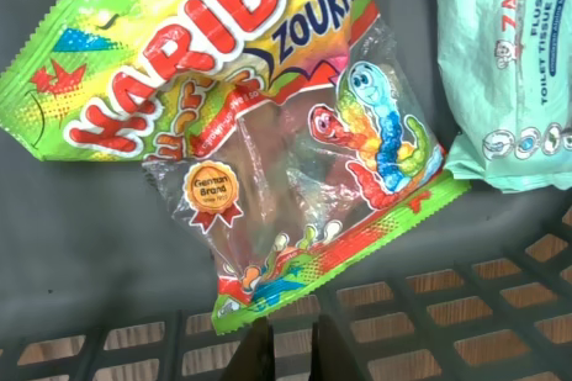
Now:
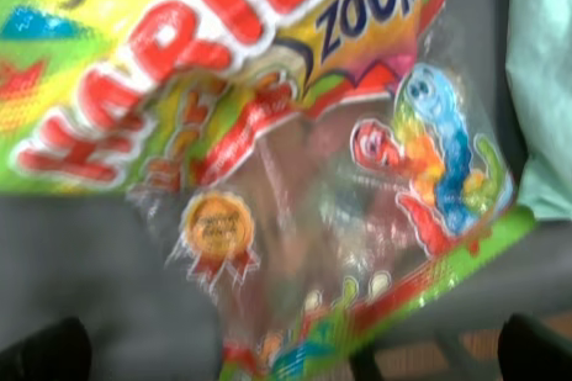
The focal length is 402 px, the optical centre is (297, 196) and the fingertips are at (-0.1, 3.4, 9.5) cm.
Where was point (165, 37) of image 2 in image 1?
[169, 49]
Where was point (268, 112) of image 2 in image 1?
[245, 100]
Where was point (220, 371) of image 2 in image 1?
[215, 301]
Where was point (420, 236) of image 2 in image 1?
[364, 193]
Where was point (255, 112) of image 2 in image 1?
[236, 100]
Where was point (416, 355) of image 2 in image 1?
[370, 292]
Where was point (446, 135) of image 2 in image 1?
[382, 115]
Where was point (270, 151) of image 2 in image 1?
[247, 128]
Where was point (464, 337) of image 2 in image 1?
[410, 279]
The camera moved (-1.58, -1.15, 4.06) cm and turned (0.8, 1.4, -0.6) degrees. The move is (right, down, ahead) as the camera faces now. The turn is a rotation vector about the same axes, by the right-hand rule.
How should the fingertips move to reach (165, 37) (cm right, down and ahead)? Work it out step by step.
Match in image 1: (169, 49)
Lens distortion: small, but there's too little parallax to triangulate reliably
Depth ≈ 8.4 cm
Right of the camera = (x − centre x) × depth ÷ focal length = (165 − 297) × 8.4 ÷ 402 = -2.8 cm
Down from the camera = (y − centre y) × depth ÷ focal length = (37 − 196) × 8.4 ÷ 402 = -3.3 cm
Offset = (right, down, depth) − fingertips = (-2.8, -3.3, 8.4) − (-0.1, 3.4, 9.5) = (-2.7, -6.7, -1.1) cm
Between the fingers? no
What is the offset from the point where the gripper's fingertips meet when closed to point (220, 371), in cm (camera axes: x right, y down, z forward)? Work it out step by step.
Match in image 1: (215, 301)
Lens distortion: small
With the camera's turn undone = (215, 301) rotated by (-0.8, -1.4, 0.6) degrees = (203, 307)
Parallax in y = 307 − 371 = -64 px
Pixels from centre = 307 − 196 = 111 px
Depth = (focal length × move down − pixels from centre × move ahead) ÷ parallax = (402 × (-1.15) − 111 × 4.06) ÷ (-64) = (-462.3 − 450.66) ÷ (-64) = -912.96 ÷ (-64) = 14.3 cm
Right of the camera = (x − centre x) × depth ÷ focal length = (220 − 297) × 14.3 ÷ 402 = -2.7 cm
Down from the camera = (y − centre y) × depth ÷ focal length = (371 − 196) × 14.3 ÷ 402 = 6.2 cm
Offset = (right, down, depth) − fingertips = (-2.7, 6.2, 14.3) − (-0.1, 3.4, 9.5) = (-2.6, 2.8, 4.8) cm
Between the fingers? no
